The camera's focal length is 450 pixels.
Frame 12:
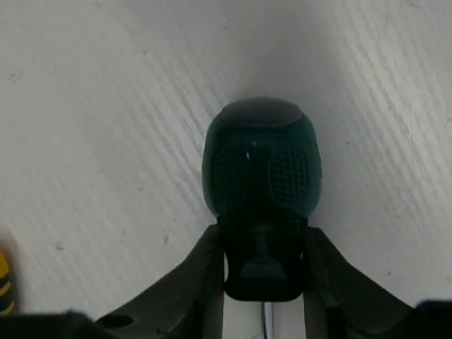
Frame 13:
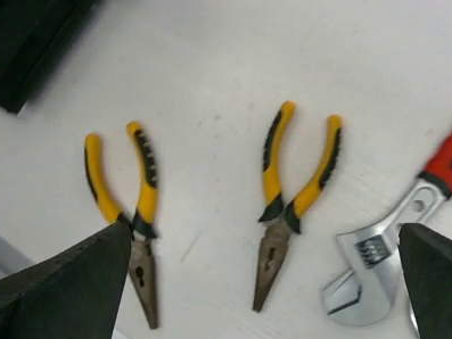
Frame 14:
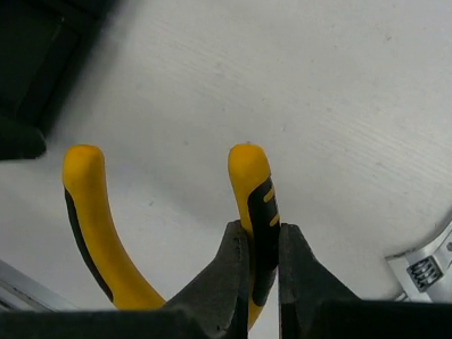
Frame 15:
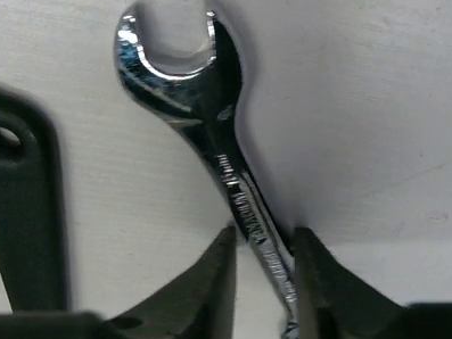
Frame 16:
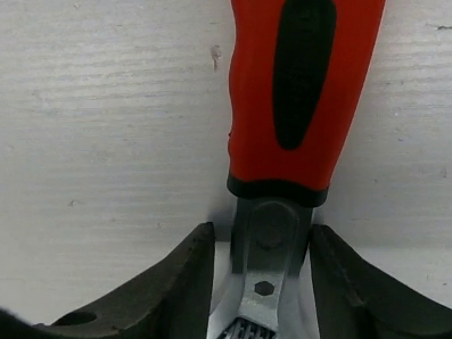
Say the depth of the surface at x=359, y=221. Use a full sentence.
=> The distance between the camera and the surface at x=359, y=221 comes out to 13.8cm.
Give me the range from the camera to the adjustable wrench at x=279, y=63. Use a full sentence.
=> Relative to the camera, the adjustable wrench at x=279, y=63 sits at a depth of 10.0cm.
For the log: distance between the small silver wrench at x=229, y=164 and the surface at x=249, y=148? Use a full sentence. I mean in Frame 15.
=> The straight-line distance between the small silver wrench at x=229, y=164 and the surface at x=249, y=148 is 0.7cm.
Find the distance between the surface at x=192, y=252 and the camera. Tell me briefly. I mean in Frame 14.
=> From the lens, the surface at x=192, y=252 is about 35.6cm away.
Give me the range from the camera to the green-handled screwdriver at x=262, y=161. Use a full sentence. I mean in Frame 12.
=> In camera coordinates, the green-handled screwdriver at x=262, y=161 has a depth of 11.5cm.
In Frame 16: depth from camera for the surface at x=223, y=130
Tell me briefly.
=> The surface at x=223, y=130 sits 12.8cm from the camera.
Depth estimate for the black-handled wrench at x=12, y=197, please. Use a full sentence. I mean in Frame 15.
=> The camera sees the black-handled wrench at x=12, y=197 at a depth of 13.5cm.
